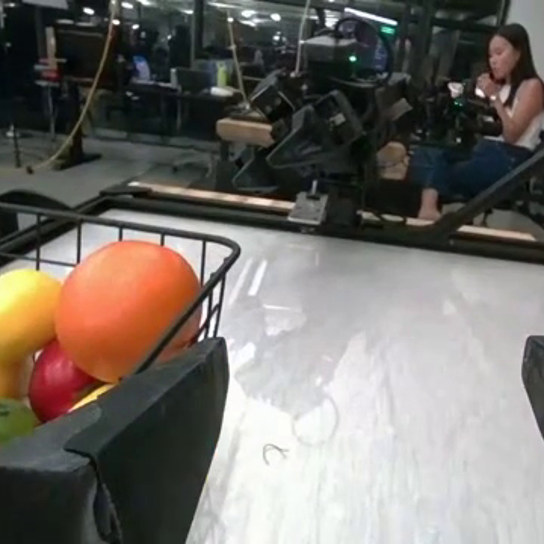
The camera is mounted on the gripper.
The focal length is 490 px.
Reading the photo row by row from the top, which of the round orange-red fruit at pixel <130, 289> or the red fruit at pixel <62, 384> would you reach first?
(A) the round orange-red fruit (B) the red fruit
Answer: A
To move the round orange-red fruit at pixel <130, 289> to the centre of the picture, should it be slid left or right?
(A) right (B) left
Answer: A
